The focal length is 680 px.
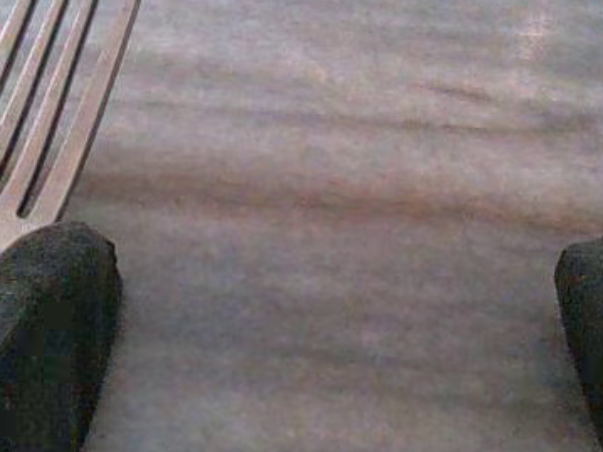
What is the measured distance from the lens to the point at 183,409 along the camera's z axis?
3.38 inches

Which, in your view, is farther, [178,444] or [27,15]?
[27,15]

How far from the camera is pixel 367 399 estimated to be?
89 mm

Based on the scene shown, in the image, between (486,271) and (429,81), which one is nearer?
(486,271)

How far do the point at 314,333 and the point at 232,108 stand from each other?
0.046 meters

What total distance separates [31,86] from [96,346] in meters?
0.052

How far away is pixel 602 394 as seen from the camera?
8.2cm

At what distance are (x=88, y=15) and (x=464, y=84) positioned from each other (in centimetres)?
7.3

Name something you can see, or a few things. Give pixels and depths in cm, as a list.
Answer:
- fork [24, 115]: 11.1 cm

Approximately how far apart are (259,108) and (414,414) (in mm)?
60

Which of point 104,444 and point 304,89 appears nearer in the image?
point 104,444

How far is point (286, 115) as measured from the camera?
0.395 feet

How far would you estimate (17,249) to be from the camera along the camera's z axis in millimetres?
87

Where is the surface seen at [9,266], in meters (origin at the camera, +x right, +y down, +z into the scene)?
(-0.035, 0.005, 0.081)

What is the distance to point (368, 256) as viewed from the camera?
0.102 m

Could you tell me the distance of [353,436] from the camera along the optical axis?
0.280 feet

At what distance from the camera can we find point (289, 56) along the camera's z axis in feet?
0.428

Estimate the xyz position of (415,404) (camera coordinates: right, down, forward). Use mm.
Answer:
(15, 23, 88)
